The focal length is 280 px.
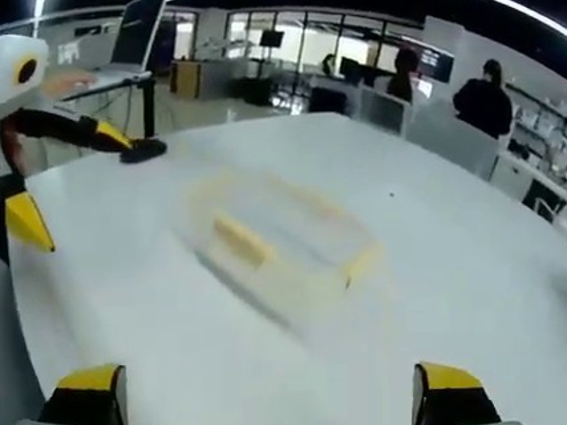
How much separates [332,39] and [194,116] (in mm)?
3015

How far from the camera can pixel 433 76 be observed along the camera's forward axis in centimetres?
242.4

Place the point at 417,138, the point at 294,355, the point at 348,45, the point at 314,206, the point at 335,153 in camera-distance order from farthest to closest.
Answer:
the point at 348,45
the point at 417,138
the point at 335,153
the point at 314,206
the point at 294,355

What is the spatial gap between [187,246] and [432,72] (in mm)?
3110

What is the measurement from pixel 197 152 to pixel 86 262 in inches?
13.76

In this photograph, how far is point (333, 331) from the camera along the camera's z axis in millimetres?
239

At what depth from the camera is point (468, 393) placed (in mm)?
67

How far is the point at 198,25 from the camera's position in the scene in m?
4.698

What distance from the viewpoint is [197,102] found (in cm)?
428.6

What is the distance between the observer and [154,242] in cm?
30.1

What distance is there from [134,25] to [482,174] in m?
1.457

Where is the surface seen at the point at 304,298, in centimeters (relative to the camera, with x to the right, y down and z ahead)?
(2.2, 8.5, 26.9)

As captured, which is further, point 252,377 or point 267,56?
point 267,56

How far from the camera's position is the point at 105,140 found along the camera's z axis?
239 mm

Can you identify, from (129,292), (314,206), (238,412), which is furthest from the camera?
(314,206)

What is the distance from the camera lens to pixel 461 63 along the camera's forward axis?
3.277m

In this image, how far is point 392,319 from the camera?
10.25 inches

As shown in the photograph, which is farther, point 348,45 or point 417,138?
point 348,45

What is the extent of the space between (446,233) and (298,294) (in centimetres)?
32.4

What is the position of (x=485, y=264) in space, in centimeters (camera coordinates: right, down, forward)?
(33.8, 7.9, 37.5)

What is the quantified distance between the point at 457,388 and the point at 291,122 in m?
0.883

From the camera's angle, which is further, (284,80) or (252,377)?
(284,80)

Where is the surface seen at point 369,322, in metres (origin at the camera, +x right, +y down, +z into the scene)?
(0.087, 0.106, 0.254)
